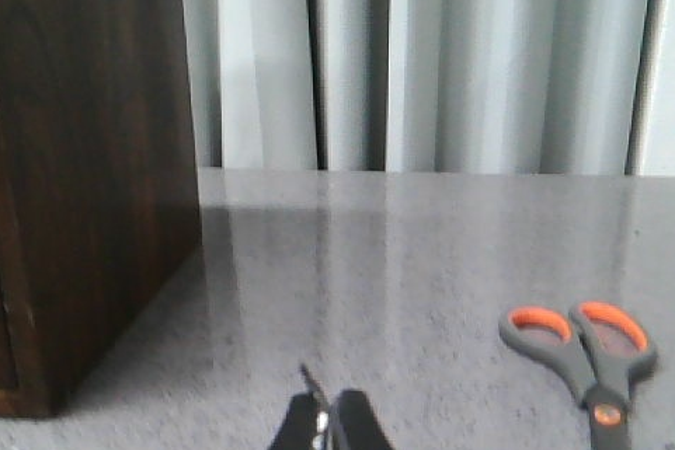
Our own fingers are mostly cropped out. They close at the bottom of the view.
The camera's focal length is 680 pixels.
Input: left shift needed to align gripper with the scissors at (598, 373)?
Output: no
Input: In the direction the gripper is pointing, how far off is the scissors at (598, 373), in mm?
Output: ~198 mm
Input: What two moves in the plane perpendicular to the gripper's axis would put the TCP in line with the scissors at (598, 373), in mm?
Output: right by 133 mm and down by 105 mm
